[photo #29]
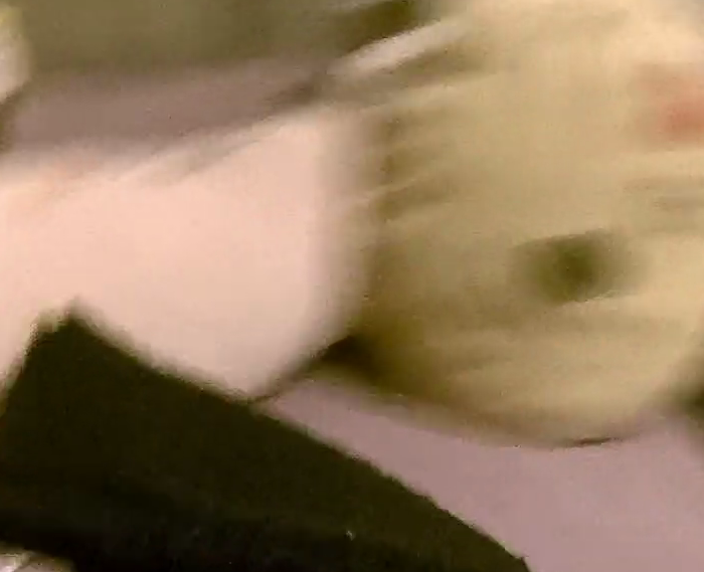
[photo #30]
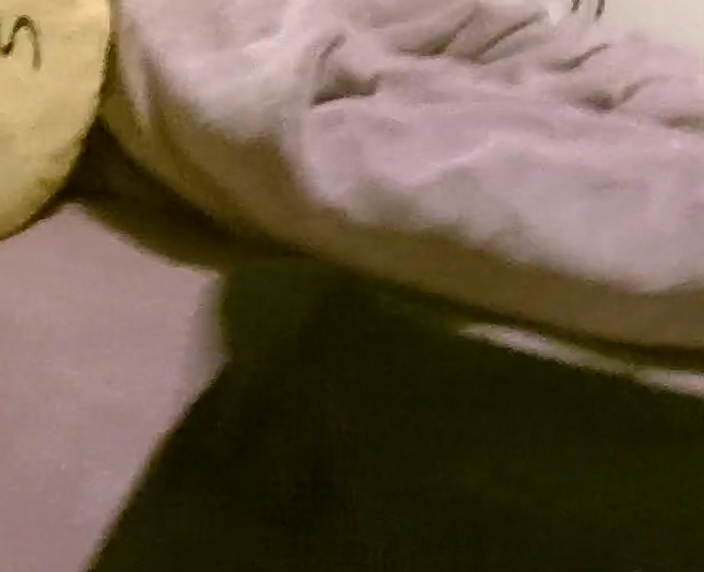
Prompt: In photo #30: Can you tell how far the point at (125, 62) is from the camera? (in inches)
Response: Seen from the camera, the point at (125, 62) lies at a depth of 21.2 inches.

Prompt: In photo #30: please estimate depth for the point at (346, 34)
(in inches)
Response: The camera is separated from the point at (346, 34) by 19.6 inches.

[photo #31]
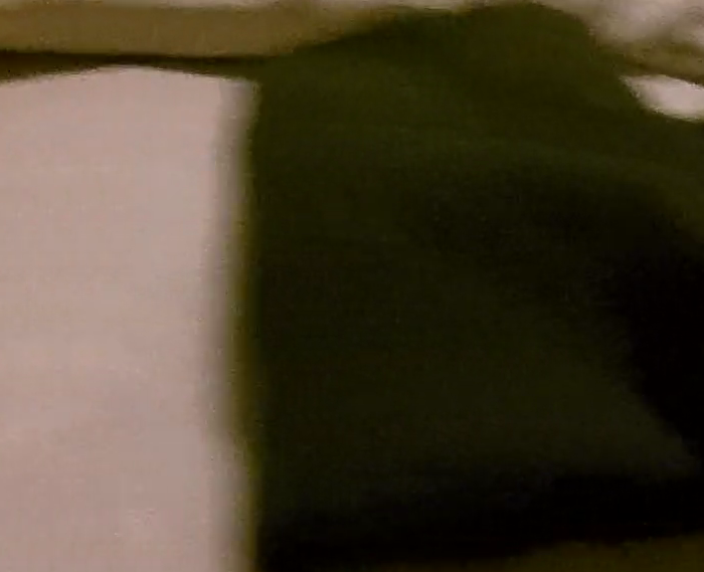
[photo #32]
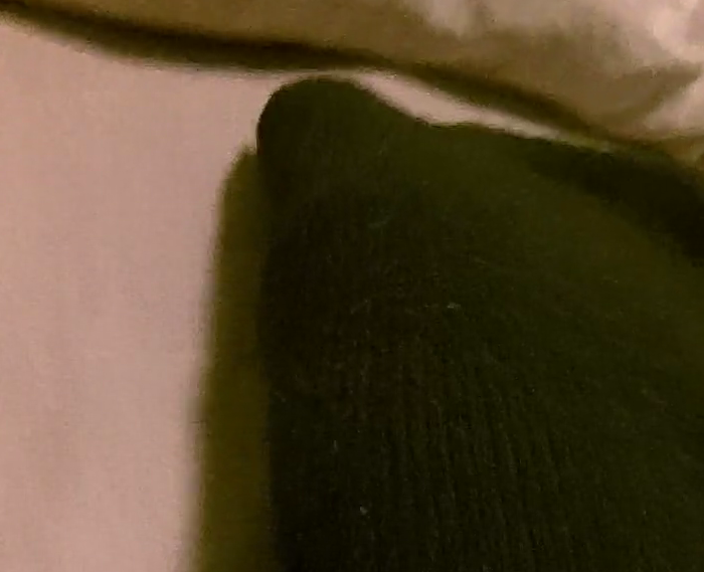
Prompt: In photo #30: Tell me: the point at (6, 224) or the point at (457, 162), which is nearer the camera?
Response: Of the point at (6, 224) and the point at (457, 162), the shallower in depth is the point at (457, 162).

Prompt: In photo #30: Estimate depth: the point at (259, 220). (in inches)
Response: The point at (259, 220) has a depth from the camera of 19.1 inches.

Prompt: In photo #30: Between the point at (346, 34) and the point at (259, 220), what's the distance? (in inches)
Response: The actual distance between the point at (346, 34) and the point at (259, 220) is close to 5.5 inches.

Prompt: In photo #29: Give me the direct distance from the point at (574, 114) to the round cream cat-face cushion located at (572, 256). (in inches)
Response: The segment joining the point at (574, 114) and the round cream cat-face cushion located at (572, 256) has a length of 3.2 inches.

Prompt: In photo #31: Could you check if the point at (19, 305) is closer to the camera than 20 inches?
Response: Yes.

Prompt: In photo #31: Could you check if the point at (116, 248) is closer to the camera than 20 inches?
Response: Yes.

